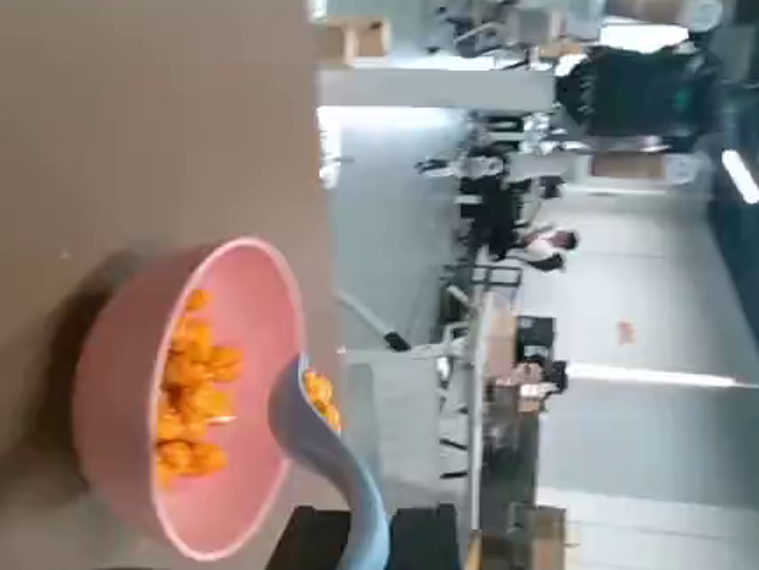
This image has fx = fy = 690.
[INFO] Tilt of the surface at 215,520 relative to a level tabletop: 70 degrees
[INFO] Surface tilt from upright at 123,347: 21 degrees
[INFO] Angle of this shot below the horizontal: 13 degrees
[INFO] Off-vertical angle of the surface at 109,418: 18 degrees
